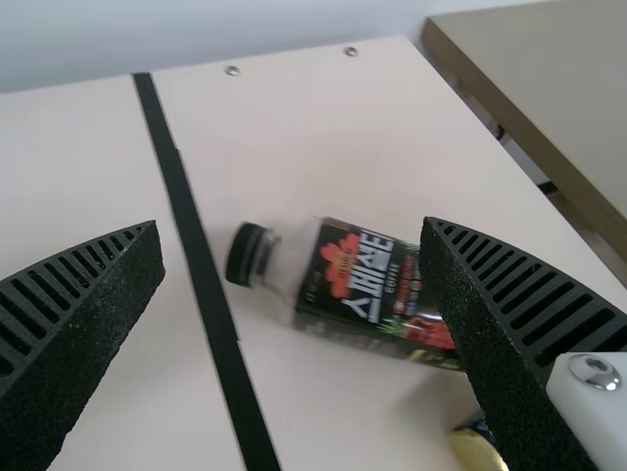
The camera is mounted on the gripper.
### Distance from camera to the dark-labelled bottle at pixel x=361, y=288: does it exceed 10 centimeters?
yes

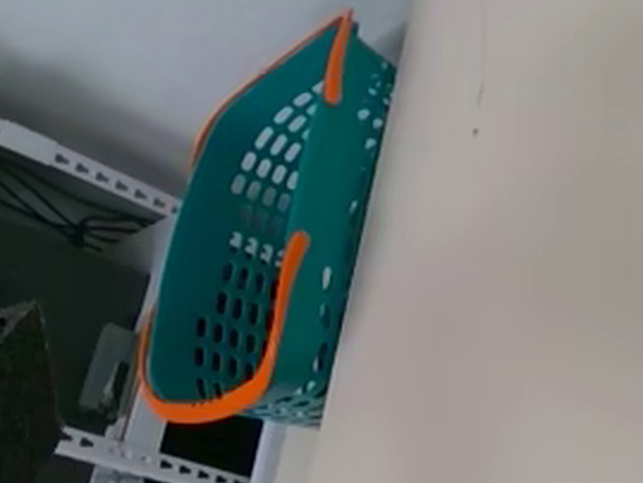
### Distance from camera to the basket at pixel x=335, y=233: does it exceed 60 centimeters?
yes

